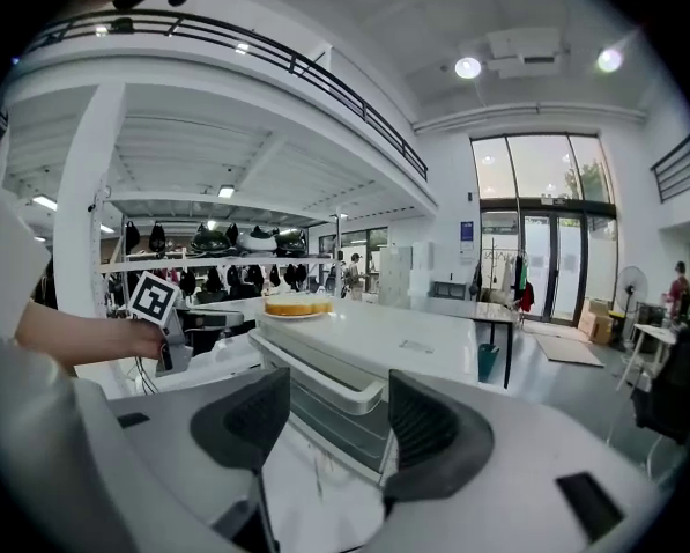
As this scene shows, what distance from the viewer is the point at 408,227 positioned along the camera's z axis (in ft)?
14.42

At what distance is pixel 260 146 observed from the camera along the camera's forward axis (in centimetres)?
174.3

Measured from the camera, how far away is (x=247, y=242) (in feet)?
4.05

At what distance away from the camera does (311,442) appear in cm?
27.0

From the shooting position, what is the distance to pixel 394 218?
4.64 metres

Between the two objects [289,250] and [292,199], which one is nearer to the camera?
[289,250]

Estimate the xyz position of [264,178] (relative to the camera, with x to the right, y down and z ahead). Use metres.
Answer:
(-1.318, -1.623, 2.522)

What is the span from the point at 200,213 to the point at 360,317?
1.63 metres

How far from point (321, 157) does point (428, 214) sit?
2.85 meters

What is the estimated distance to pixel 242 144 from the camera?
5.338 feet

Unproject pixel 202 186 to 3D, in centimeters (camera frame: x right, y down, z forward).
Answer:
(-236.5, -153.6, 226.0)

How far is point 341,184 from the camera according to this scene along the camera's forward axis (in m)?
3.04

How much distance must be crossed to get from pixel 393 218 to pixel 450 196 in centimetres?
156.9

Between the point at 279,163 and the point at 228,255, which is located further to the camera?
the point at 279,163

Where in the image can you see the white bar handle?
(326,381)

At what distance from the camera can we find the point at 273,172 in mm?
2398

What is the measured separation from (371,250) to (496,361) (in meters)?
4.48

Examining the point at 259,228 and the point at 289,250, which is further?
the point at 259,228
